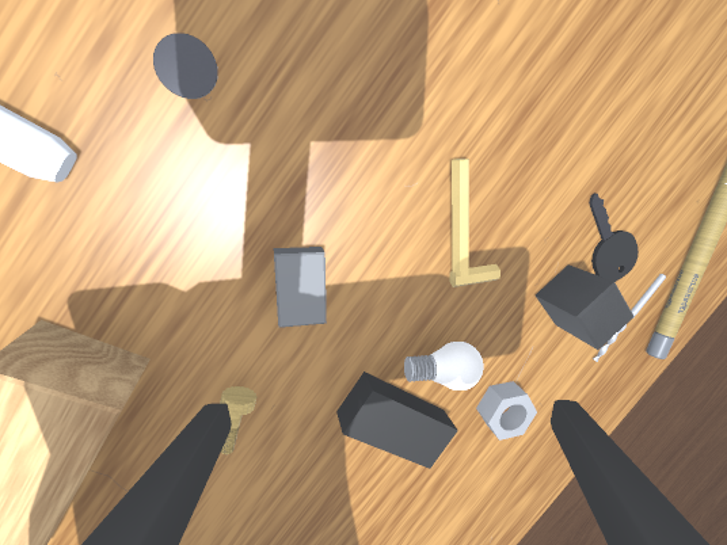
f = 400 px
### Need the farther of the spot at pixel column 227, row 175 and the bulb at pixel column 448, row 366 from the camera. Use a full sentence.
Given the spot at pixel column 227, row 175 and the bulb at pixel column 448, row 366, the farther one from the lens is the bulb at pixel column 448, row 366.

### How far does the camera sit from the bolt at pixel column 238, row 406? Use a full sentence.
The camera sees the bolt at pixel column 238, row 406 at a depth of 16.6 cm.

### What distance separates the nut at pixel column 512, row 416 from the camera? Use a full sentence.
From the lens, the nut at pixel column 512, row 416 is about 21.5 cm away.

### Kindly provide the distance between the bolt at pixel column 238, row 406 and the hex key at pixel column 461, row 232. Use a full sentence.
Measured point to point, the bolt at pixel column 238, row 406 and the hex key at pixel column 461, row 232 are 12.1 cm apart.

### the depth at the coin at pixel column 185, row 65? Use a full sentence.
The image puts the coin at pixel column 185, row 65 at a depth of 14.1 cm.

